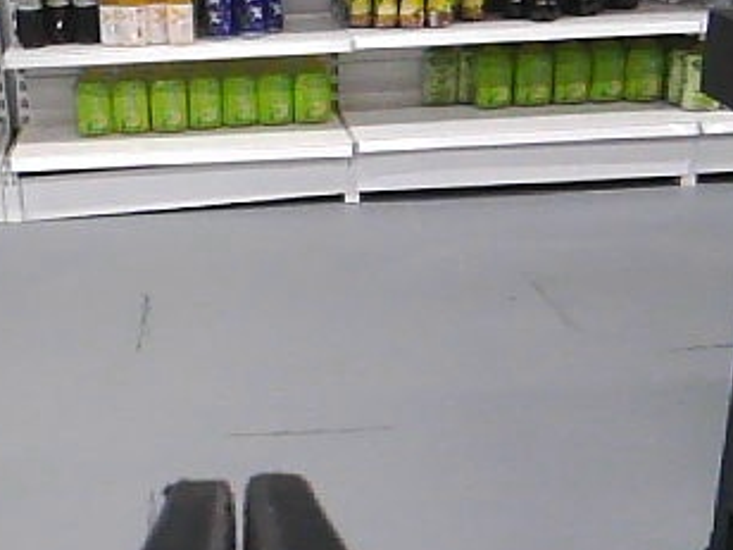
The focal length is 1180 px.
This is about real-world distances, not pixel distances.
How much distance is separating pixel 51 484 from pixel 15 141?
155.3cm

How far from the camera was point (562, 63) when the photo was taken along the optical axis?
3321 mm

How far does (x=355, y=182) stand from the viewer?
312.9 cm

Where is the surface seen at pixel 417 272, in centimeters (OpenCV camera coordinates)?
(11.4, -0.5, 270.9)

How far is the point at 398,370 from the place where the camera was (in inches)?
89.27

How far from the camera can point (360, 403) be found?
2148mm

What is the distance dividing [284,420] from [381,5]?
1.432m

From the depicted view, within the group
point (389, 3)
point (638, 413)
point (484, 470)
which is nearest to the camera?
point (484, 470)

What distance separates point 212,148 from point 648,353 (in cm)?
128.8

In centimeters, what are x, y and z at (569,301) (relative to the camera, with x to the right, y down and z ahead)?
(42.7, 5.6, 257.4)

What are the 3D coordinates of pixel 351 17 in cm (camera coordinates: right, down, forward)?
(-4.3, -68.9, 316.3)

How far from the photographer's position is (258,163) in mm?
3059

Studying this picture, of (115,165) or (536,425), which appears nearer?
(536,425)

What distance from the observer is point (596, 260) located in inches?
109.67

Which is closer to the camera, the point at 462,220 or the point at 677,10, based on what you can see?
the point at 462,220

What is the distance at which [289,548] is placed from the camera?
0.329 feet

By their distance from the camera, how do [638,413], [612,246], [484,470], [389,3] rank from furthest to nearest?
[389,3]
[612,246]
[638,413]
[484,470]

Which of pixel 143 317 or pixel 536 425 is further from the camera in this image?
pixel 143 317

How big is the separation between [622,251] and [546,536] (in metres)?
1.190

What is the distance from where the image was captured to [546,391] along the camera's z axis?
219.4cm

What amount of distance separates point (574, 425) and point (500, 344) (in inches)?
12.99

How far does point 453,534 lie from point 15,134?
200.0 centimetres

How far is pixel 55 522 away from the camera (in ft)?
5.831
